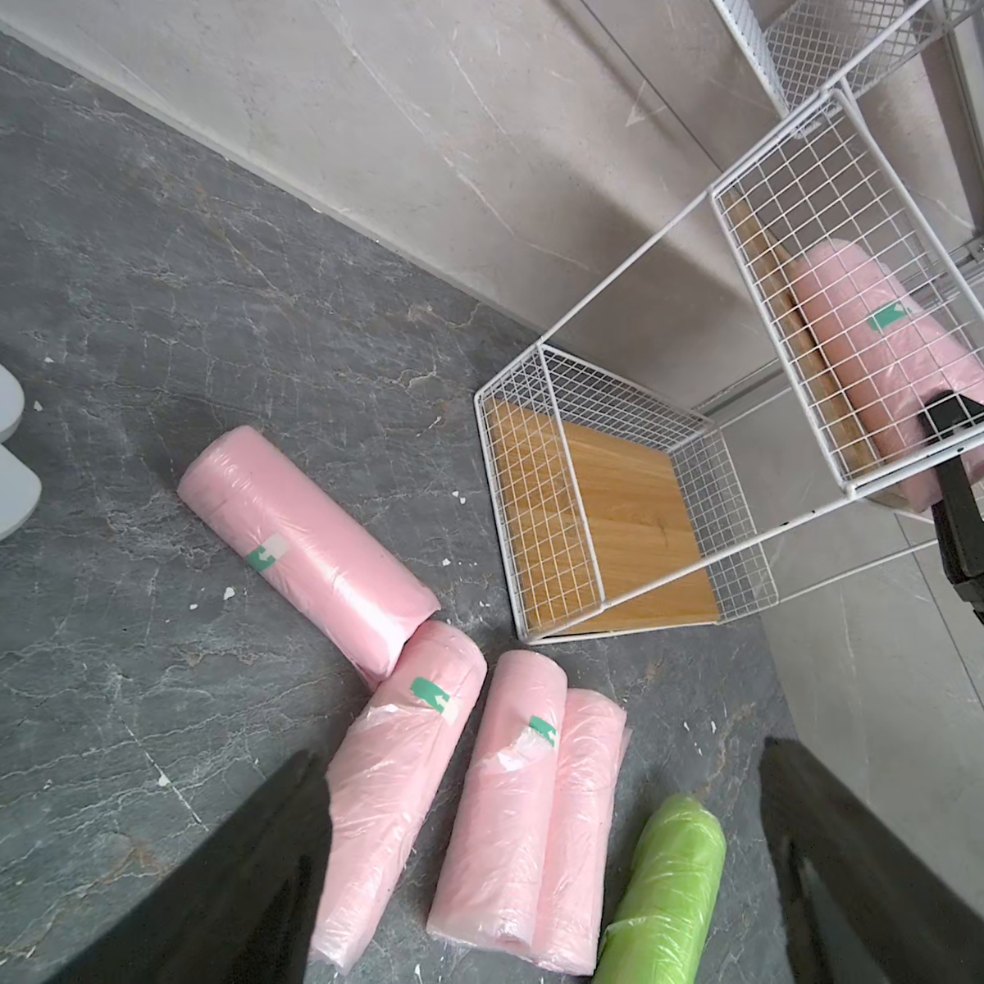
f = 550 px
### Must the end effector translate rightward to align with the green roll at (x=651, y=951)?
yep

### Give the fingertip-relative position of the longer pink roll at (x=493, y=869), gripper frame.
left by 2.7 centimeters, down by 19.2 centimeters and forward by 9.3 centimeters

### Forward gap along the tool axis between gripper tips and the green roll at (x=651, y=951)?
10.1 centimeters

